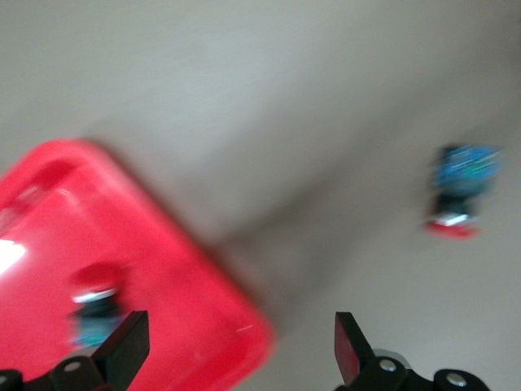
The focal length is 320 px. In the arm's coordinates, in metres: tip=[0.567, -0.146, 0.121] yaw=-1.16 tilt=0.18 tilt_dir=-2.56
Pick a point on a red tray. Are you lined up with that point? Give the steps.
Red tray: at (75, 213)
Going straight down, the gripper lands at: (246, 231)
Gap right in the picture ≈ -0.147 m
Gap up in the picture ≈ 0.023 m
Picture right, in the arm's axes = (cos(yaw), sin(yaw)) = (cos(-1.16), sin(-1.16)) = (0.399, -0.917)
Picture up, in the arm's axes = (-sin(yaw), cos(yaw)) = (0.917, 0.399)
Move = gap right * picture right + gap up * picture up = -0.147 * (0.399, -0.917) + 0.023 * (0.917, 0.399) = (-0.038, 0.144) m
New position = tip + move = (0.567, -0.146) + (-0.038, 0.144) = (0.529, -0.002) m
Length of the move = sqrt((-0.038)^2 + 0.144^2) = 0.149 m
Lined up (within 0.02 m)? 0.149 >= 0.02, so no
